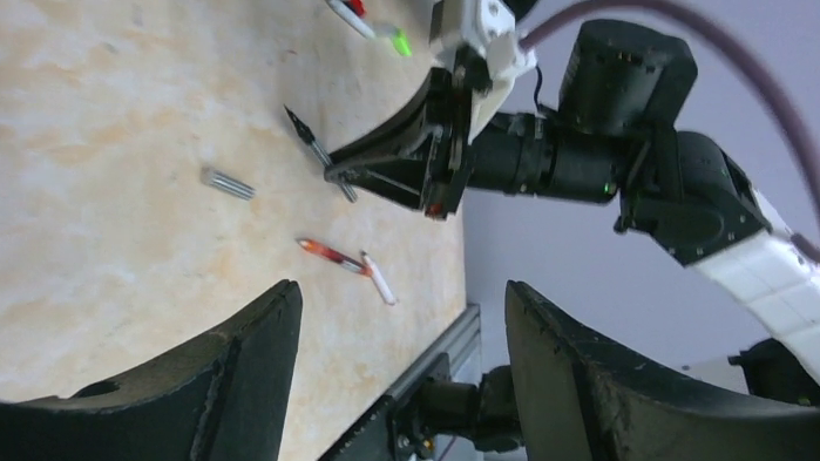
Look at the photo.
Question: Sorting the grey pen at [307, 137] and the white pen at [366, 259] by pixel row counted from the top, smallest first, which ends up first in the list: the grey pen at [307, 137] or the white pen at [366, 259]?
Answer: the grey pen

Question: If the wrist camera were remounted upside down, on which side of the grey pen at [307, 137] would the gripper show up in its photos, right or left?
Answer: left

